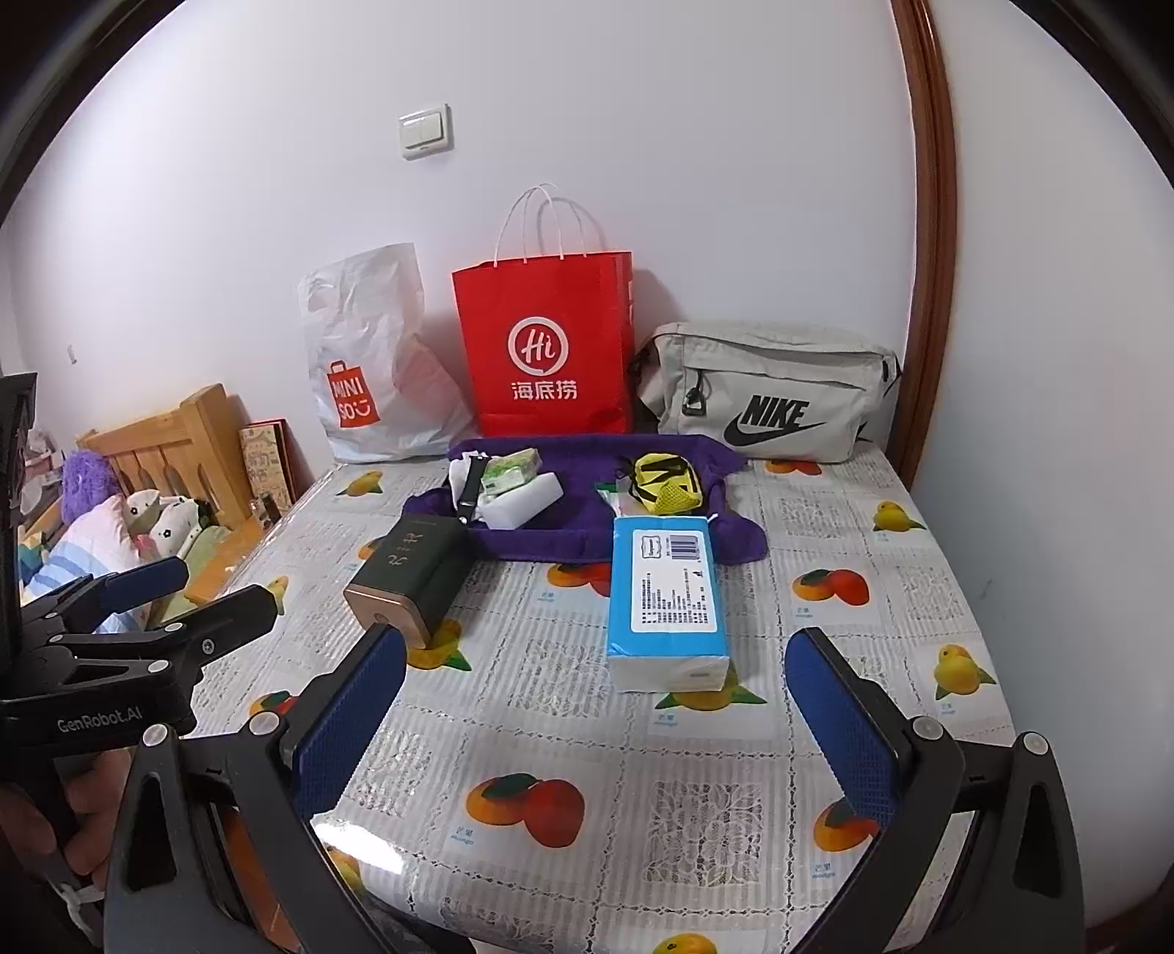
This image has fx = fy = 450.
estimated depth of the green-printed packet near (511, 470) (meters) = 0.497
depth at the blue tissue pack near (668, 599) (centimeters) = 34.0
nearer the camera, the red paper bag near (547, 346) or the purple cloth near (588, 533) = purple cloth
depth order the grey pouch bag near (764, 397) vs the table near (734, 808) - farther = grey pouch bag
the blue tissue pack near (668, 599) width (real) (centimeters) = 8.8
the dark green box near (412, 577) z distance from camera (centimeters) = 36.9
